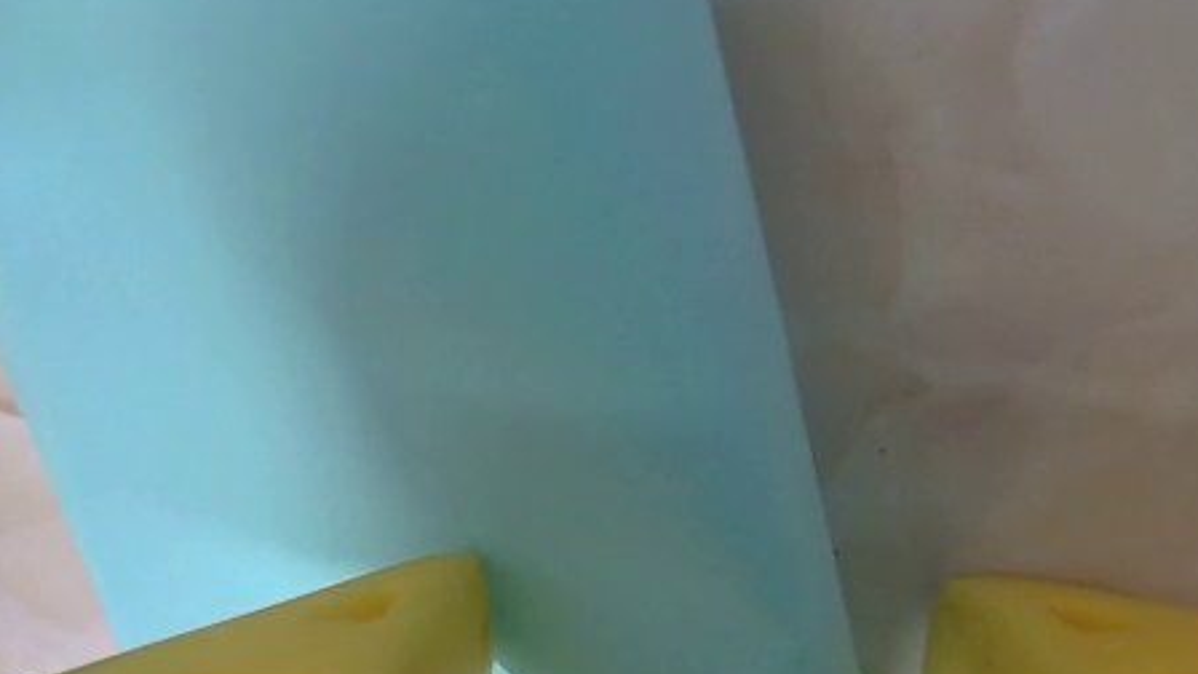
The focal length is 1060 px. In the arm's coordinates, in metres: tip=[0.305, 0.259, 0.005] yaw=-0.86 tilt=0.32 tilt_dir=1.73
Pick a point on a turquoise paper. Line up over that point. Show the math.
Turquoise paper: at (292, 36)
Going straight down, the gripper lands at: (732, 604)
Offset right in the image ≈ -0.035 m
Offset up in the image ≈ 0.050 m
Image right, in the arm's axes = (cos(yaw), sin(yaw)) = (cos(-0.86), sin(-0.86)) = (0.652, -0.758)
Image up, in the arm's axes = (-sin(yaw), cos(yaw)) = (0.758, 0.652)
Move = offset right * image right + offset up * image up = -0.035 * (0.652, -0.758) + 0.050 * (0.758, 0.652) = (0.015, 0.059) m
Goal = tip + move = (0.305, 0.259) + (0.015, 0.059) = (0.320, 0.318) m
Distance to move = sqrt(0.015^2 + 0.059^2) = 0.061 m
Lined up to begin with (within 0.02 m)? 0.061 >= 0.02, so no
